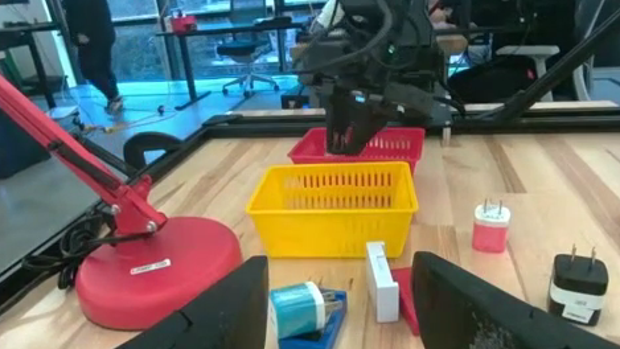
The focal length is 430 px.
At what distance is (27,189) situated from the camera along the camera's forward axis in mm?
3082

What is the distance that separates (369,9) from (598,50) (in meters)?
0.392

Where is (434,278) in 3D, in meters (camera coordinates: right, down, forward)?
(0.026, 0.022, 0.090)

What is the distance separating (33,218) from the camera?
8.537ft

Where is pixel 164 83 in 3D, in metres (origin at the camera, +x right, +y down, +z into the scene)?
(-1.708, -1.058, 5.050)

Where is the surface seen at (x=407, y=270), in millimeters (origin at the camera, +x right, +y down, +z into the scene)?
(81, 79, 351)

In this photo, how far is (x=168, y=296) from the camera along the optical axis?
333mm

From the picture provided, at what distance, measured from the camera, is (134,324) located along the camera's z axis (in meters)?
0.328

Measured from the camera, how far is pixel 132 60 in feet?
16.291

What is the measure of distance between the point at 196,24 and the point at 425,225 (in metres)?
4.755

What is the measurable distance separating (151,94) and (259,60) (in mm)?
1384

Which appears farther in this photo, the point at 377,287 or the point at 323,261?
the point at 323,261

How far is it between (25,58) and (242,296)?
211.86 inches

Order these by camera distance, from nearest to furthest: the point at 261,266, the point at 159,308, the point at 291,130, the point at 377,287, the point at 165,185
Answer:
the point at 261,266 → the point at 377,287 → the point at 159,308 → the point at 165,185 → the point at 291,130

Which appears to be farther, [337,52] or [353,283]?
[337,52]

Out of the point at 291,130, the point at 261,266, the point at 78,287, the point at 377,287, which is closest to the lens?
the point at 261,266

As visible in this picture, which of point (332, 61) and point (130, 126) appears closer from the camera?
point (332, 61)

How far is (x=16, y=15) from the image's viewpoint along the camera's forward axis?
13.553 feet

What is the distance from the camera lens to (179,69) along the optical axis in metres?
4.980

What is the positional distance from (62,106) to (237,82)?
6.681ft

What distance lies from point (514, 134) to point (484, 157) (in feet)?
0.400

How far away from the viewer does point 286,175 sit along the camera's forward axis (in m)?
0.482

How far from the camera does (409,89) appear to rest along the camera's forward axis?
46.7 centimetres
